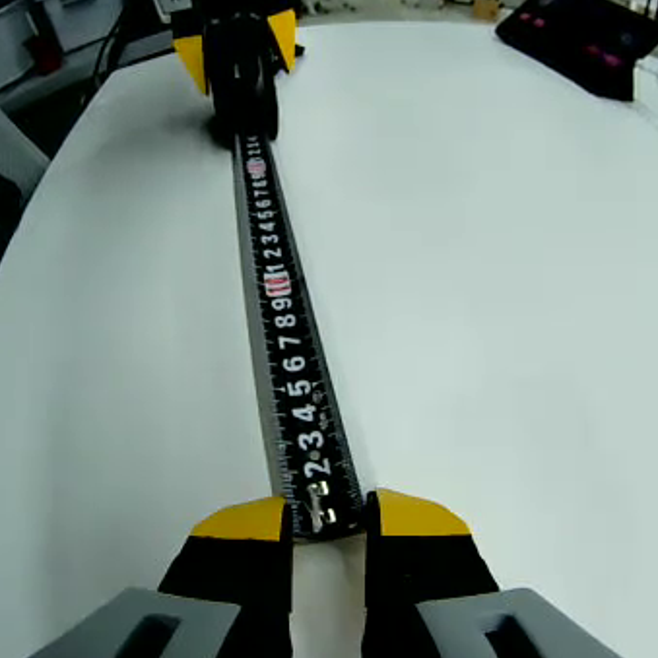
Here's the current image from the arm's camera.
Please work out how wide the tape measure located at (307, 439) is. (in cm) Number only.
2.5
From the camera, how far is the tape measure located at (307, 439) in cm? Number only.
13.0
